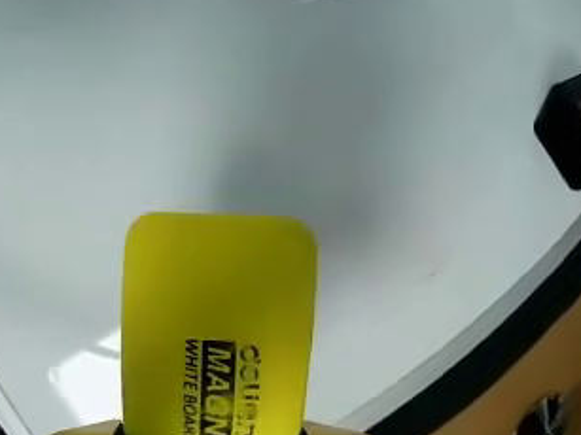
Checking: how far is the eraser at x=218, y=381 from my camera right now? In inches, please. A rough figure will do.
3 in
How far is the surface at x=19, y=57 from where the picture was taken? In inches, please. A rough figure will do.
8 in
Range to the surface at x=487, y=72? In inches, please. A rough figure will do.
11 in
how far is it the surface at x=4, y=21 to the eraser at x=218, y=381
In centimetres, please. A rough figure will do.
26 cm
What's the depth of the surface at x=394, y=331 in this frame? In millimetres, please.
236 mm
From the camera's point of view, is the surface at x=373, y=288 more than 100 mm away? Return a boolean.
True
